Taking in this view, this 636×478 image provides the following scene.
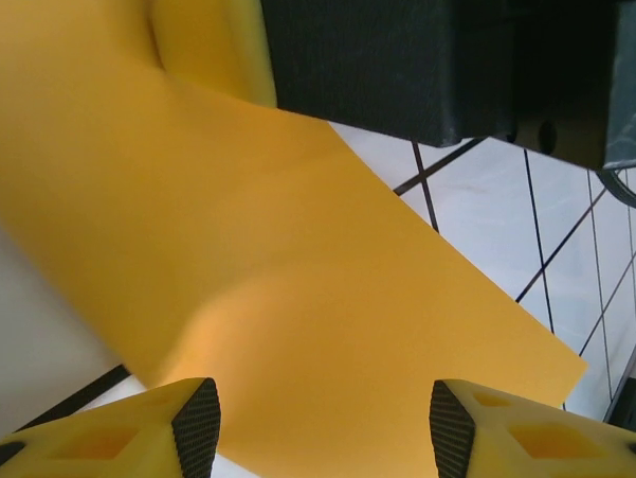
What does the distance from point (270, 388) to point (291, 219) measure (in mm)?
53

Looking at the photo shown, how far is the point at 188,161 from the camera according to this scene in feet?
0.360

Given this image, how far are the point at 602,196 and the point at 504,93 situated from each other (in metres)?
0.328

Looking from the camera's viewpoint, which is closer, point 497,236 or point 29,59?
point 29,59

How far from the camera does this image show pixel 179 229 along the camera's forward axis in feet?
0.357

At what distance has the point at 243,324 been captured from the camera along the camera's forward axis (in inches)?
4.81

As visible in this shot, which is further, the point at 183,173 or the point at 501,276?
the point at 501,276

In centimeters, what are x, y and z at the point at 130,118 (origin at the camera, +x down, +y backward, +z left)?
(-2.9, -10.0, 4.5)

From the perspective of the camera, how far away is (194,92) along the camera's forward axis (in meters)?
0.110

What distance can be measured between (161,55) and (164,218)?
1.53 inches

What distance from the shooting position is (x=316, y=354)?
0.141m

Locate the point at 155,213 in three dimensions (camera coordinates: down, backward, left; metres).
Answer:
(-0.006, -0.105, 0.041)

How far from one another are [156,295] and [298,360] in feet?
0.174

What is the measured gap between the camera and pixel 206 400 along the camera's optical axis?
8.6cm

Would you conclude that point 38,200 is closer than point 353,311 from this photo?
Yes

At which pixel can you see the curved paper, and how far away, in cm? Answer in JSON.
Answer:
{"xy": [331, 306], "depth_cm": 14.5}

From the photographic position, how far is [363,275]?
0.155 meters

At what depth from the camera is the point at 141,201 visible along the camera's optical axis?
102mm
